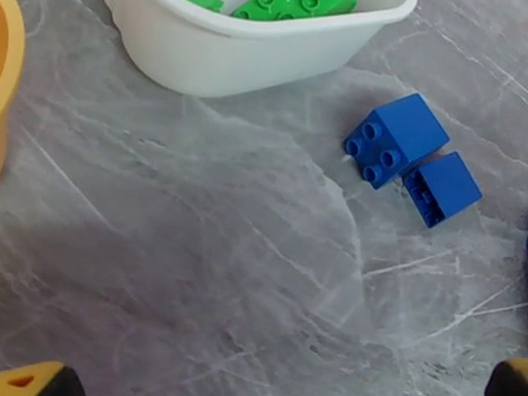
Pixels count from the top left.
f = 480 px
If the blue lego at [443, 188] must leave the photo by the nearest side, which way does it travel, left or right?
1. left
2. right
Answer: 2. right
If I add a logo on one half, which half keeps it off the blue brick at [399, 134], right or left?
1. right
2. left
Answer: 2. left
Which side of the image centre has room free of the blue brick at [399, 134], right or left?
1. right
2. left
Answer: 2. left
